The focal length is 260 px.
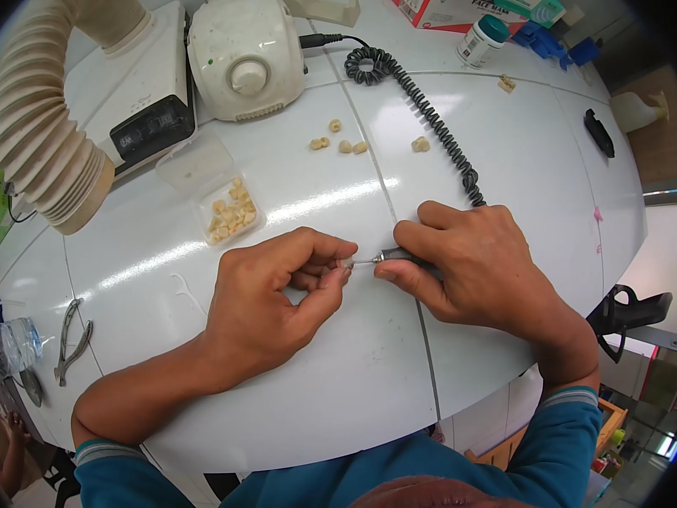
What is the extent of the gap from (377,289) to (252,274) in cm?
12.7

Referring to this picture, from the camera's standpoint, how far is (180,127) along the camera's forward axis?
170 millimetres

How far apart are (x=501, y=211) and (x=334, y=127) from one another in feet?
0.556

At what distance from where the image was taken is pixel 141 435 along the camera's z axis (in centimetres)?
17.5

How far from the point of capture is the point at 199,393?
0.543 feet

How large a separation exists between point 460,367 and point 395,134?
0.263m

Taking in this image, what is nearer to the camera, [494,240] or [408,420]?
[494,240]

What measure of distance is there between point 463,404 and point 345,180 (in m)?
0.296

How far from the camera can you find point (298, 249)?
0.546 feet

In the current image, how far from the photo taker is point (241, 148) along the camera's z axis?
0.221m

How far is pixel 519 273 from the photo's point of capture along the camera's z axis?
166mm

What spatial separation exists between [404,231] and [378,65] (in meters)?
0.179

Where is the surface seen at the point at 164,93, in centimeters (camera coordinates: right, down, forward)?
(-14.2, -13.6, 14.9)

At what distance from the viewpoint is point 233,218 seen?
0.217m

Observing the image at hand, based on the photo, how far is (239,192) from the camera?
0.705 ft

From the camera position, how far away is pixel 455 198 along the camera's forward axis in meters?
0.245

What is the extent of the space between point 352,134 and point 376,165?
3.9 centimetres

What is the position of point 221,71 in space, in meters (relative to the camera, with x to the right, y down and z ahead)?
(-0.093, -0.152, 0.159)

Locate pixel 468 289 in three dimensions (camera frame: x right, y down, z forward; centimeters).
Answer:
(9.5, 2.5, 17.2)
